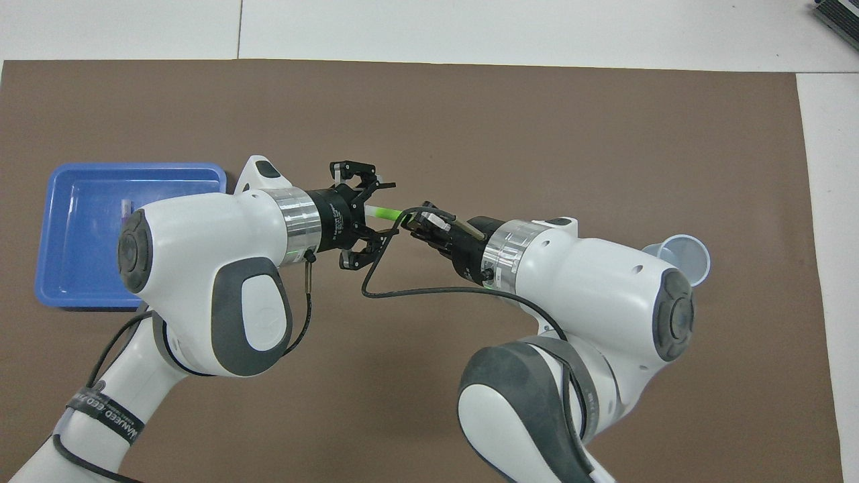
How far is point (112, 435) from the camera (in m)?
0.423
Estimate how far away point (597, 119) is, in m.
0.927
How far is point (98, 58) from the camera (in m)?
0.931
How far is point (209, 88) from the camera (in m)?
0.922
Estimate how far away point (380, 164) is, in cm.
89.9
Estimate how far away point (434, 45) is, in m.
0.939
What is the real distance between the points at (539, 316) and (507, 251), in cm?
6.9
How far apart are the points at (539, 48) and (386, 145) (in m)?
0.374
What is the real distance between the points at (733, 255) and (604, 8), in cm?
56.5
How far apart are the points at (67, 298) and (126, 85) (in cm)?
43.0
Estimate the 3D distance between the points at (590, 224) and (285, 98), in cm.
65.4
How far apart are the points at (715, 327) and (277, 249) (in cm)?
80.8
